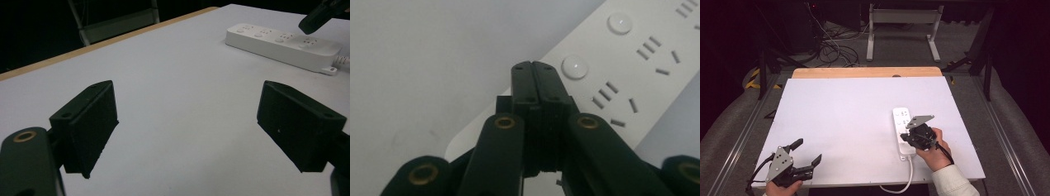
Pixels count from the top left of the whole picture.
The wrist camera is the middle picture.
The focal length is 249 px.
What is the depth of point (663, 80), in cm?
13.6
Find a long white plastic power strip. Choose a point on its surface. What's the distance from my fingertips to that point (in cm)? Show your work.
Where the fingertips would meet: pixel (524, 80), depth: about 11.2 cm
Long white plastic power strip: pixel (628, 61), depth: about 14.0 cm
Forward = object depth - fingertip depth = 14.0 - 11.2 = 2.8 cm
Right of the fingertips: about 6.1 cm
Down from the fingertips: about -0.9 cm
Total distance = sqrt(forward^2 + right^2 + down^2) = sqrt(2.8^2 + 6.1^2 + (-0.9)^2) = 6.8 cm
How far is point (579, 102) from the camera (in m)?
0.13
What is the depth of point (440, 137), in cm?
15.3
